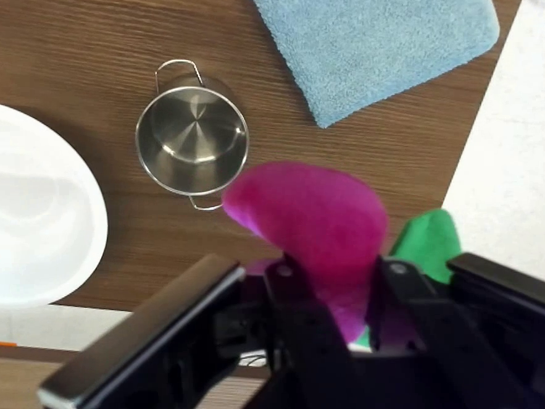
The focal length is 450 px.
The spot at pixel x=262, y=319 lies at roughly 119 mm from the camera.
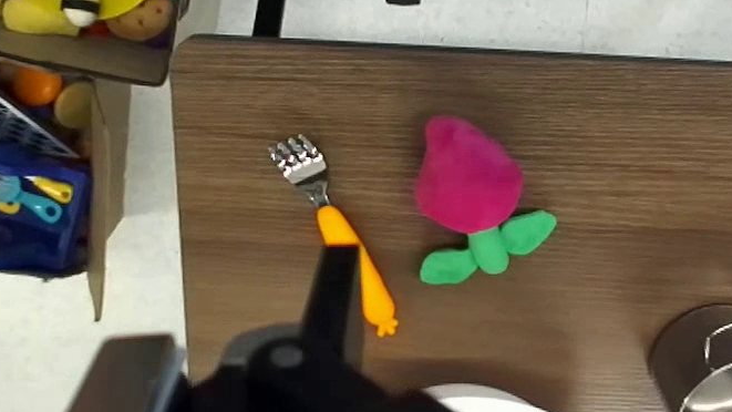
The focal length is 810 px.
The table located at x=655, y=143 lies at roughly 485 mm from the camera.
